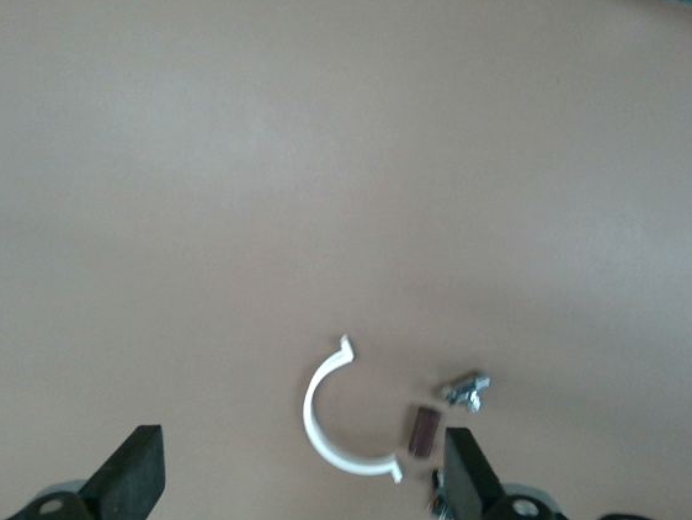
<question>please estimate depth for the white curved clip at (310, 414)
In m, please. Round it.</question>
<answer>about 0.61 m</answer>
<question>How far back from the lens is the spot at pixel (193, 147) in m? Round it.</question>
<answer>about 0.59 m</answer>
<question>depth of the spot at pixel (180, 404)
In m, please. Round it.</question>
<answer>about 0.63 m</answer>
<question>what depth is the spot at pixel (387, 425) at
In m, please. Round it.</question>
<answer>about 0.62 m</answer>
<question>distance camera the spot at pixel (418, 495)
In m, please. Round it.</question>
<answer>about 0.63 m</answer>
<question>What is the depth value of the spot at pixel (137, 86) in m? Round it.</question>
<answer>about 0.59 m</answer>
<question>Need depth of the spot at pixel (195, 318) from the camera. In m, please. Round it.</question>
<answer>about 0.61 m</answer>
